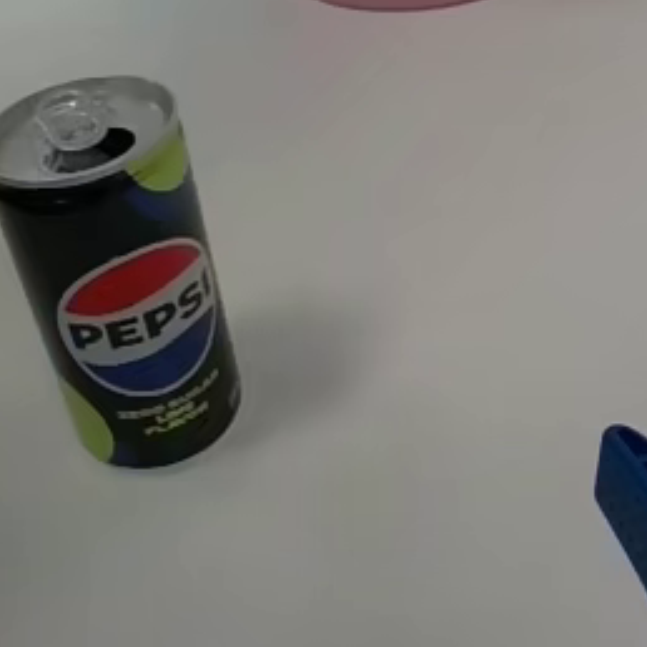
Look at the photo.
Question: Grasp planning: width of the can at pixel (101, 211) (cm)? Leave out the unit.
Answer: 4.8

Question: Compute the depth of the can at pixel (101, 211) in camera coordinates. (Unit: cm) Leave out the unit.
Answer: 23.7

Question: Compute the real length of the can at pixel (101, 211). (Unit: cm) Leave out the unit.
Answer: 11.1

